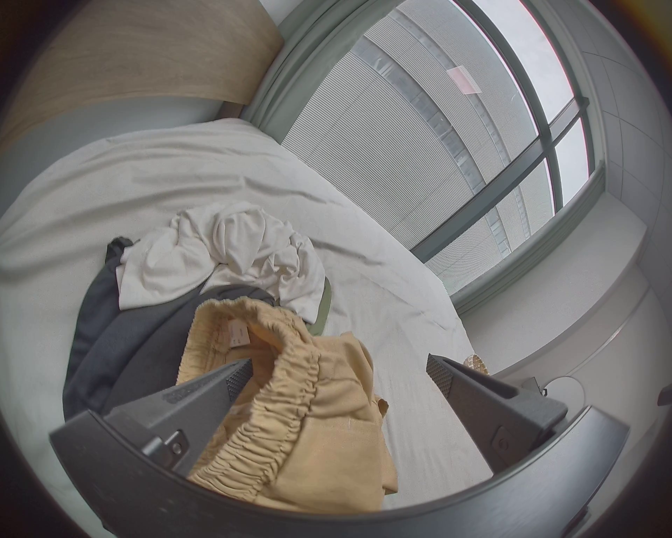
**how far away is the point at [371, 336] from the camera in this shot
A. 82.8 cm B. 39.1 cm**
B

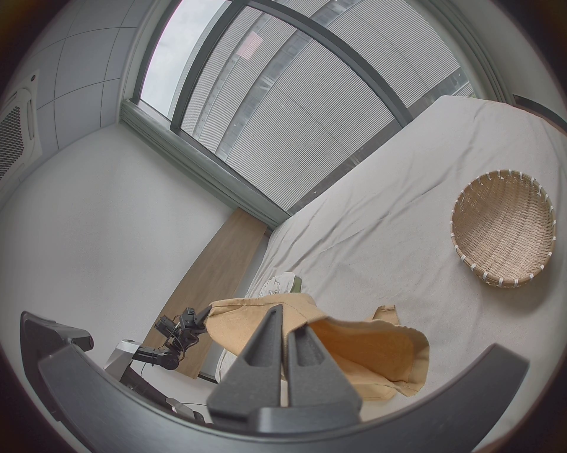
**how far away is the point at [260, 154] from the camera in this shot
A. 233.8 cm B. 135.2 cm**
B

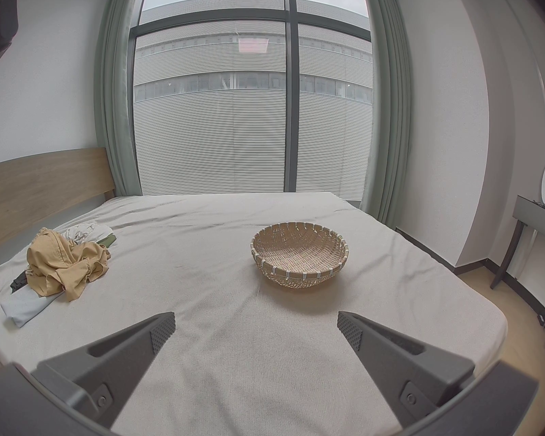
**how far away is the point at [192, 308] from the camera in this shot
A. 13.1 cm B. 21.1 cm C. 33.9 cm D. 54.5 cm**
C

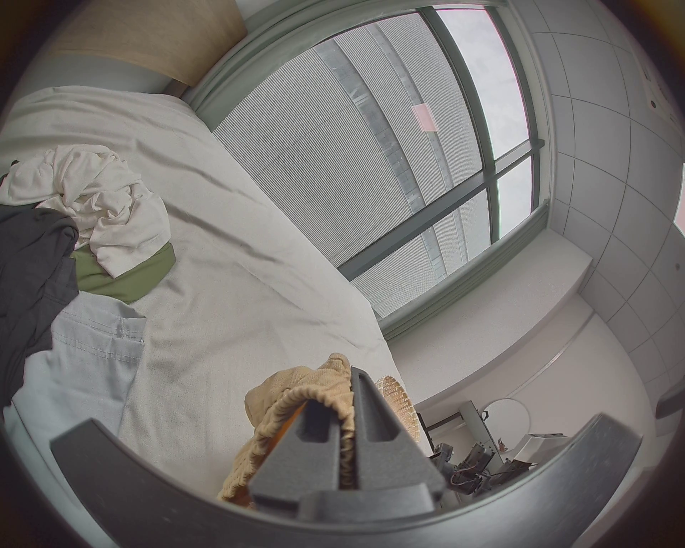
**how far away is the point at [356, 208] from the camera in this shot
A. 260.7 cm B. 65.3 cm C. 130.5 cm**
C

